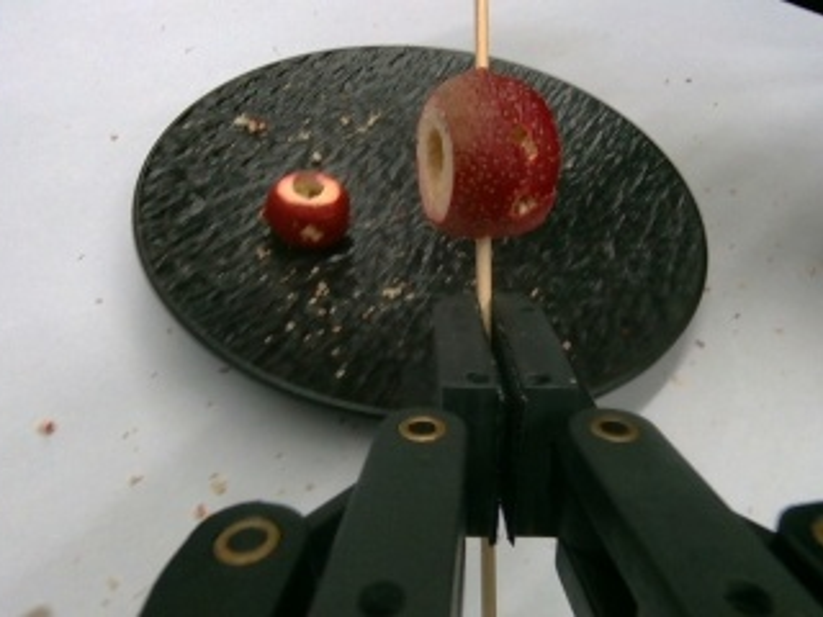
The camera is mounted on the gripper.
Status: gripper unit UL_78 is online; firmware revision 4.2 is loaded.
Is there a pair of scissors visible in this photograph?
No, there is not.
how wide would u say the smaller red fruit located at x=307, y=206 is
Roughly is fine.
28mm.
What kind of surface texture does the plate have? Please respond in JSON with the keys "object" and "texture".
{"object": "plate", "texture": "rough, ridged, slate-like"}
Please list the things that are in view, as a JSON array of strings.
["gripper", "wooden skewer", "larger red fruit", "smaller red fruit", "black plate", "crumbs", "white surface"]
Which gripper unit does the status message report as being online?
The status message reports that gripper unit UL_78 is online.
